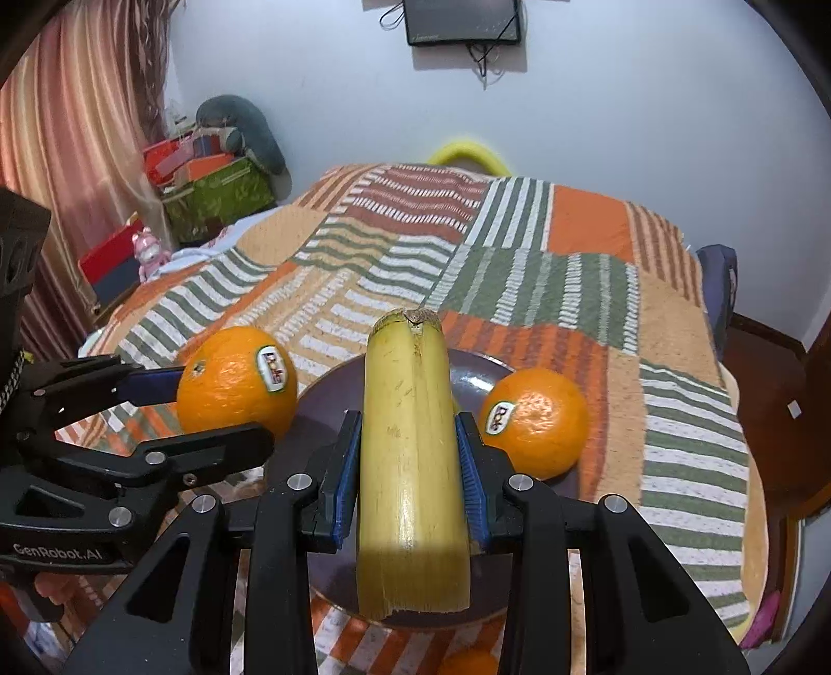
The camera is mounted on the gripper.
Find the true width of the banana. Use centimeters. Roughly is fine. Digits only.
3

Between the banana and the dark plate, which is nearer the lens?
banana

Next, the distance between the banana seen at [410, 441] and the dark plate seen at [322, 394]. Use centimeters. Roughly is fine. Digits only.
14

